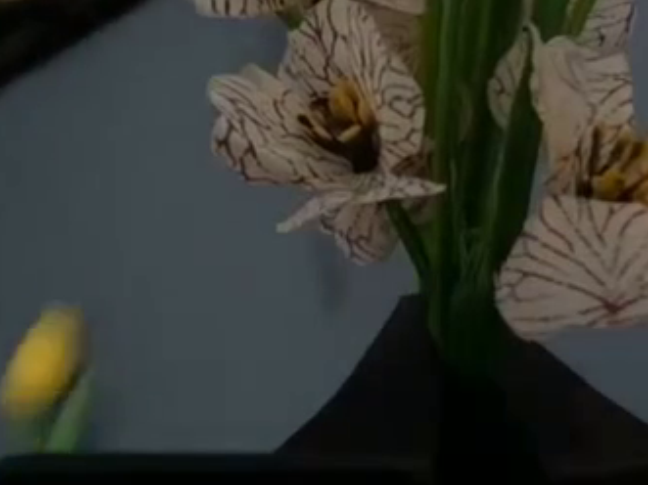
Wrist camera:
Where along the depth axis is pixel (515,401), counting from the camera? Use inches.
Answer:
2.7 inches
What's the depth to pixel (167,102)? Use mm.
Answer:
487 millimetres
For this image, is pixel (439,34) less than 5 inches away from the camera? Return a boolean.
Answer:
true
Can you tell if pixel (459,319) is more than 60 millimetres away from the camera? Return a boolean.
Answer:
true
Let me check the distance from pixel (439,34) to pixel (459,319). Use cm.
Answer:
4.1 centimetres
